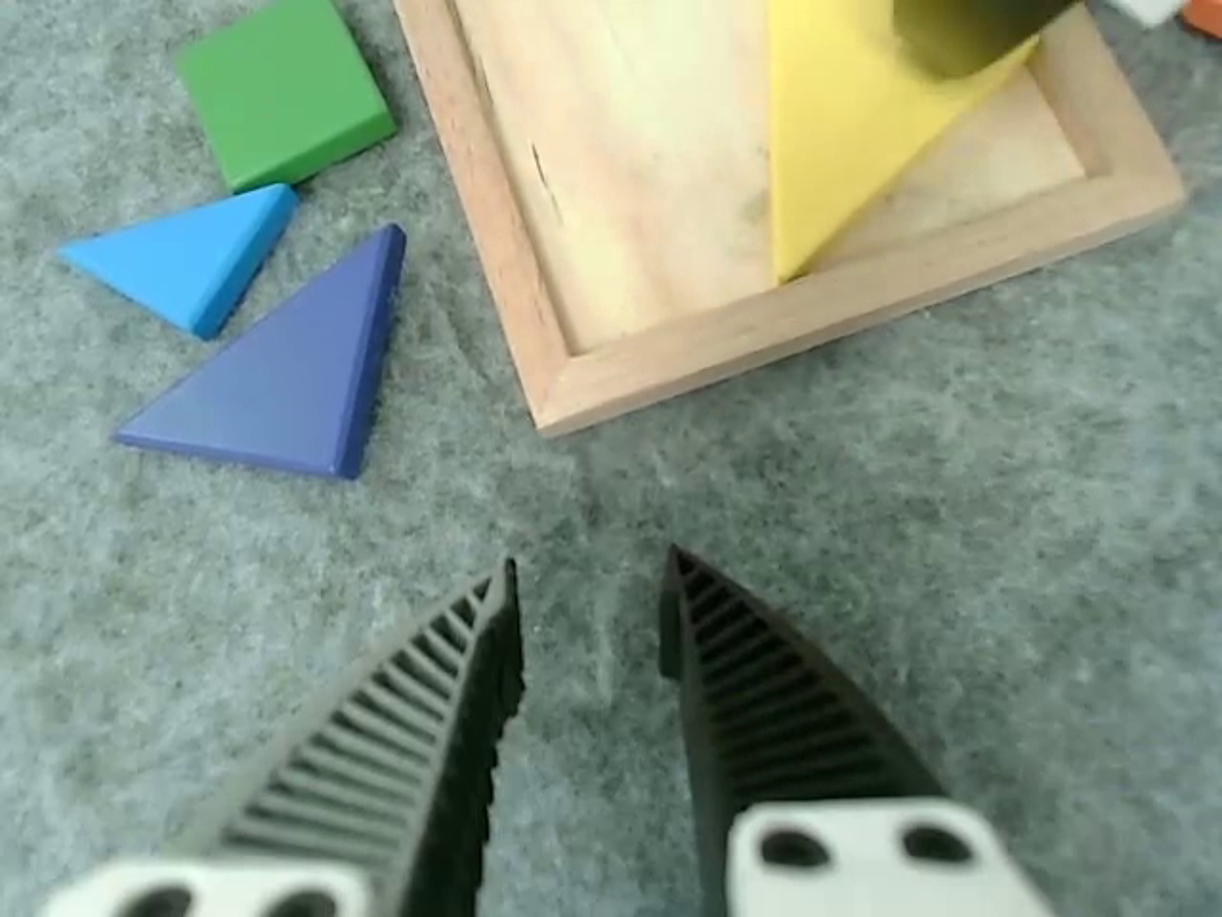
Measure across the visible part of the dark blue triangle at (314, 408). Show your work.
True size ~ 3.2 cm
Edge pixels: (252, 326), (360, 467)
Size in the image = sqrt((360 - 252)**2 + (467 - 326)**2) = 178 px
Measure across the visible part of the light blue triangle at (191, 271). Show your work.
True size ~ 2.4 cm
Edge pixels: (175, 213), (210, 336)
Size in the image = sqrt((210 - 175)**2 + (336 - 213)**2) = 128 px
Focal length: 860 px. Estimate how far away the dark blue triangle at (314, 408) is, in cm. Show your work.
Depth = focal length * true size / size in the image = 860 * 3.2 / 178 = 15.5 cm
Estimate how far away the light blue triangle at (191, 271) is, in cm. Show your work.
Depth = focal length * true size / size in the image = 860 * 2.4 / 128 = 16.1 cm
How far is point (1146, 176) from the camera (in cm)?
13.5
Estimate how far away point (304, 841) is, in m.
0.079
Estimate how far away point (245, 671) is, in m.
0.150
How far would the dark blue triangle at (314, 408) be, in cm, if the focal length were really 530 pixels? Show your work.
Depth = focal length * true size / size in the image = 530 * 3.2 / 178 = 9.5 cm
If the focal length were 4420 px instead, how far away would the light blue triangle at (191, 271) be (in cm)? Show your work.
Depth = focal length * true size / size in the image = 4420 * 2.4 / 128 = 82.9 cm
